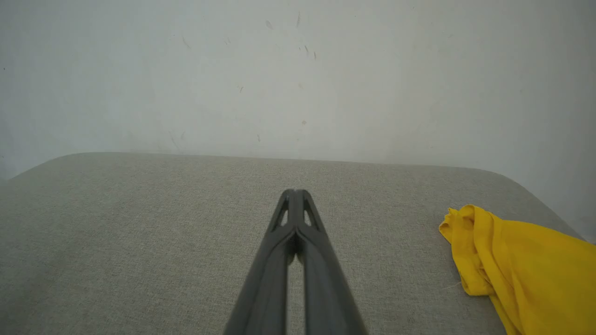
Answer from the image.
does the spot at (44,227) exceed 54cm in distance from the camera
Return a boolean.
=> false
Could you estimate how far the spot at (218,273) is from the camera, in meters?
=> 0.24m
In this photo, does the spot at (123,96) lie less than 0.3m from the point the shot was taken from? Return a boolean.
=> false
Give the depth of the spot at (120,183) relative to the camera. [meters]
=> 0.41m
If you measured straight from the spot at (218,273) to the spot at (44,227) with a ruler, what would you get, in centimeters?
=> 28cm
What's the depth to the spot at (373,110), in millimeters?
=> 546mm
